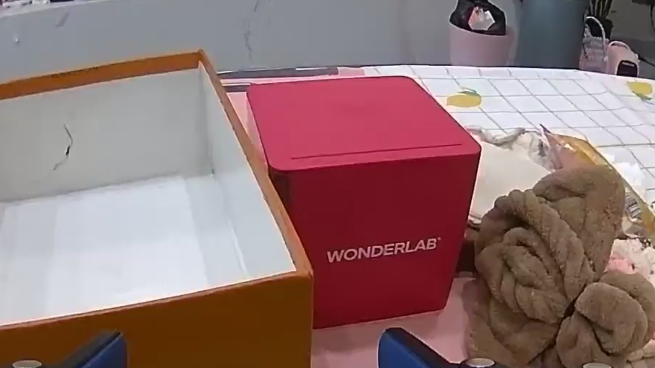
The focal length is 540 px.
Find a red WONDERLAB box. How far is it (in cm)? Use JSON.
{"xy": [371, 169], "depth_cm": 26.5}
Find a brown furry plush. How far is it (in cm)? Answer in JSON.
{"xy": [548, 303], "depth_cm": 26.0}
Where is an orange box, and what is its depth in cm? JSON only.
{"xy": [66, 208], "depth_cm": 43.5}
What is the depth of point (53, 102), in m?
0.408
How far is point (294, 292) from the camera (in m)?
0.195
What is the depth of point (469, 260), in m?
0.348
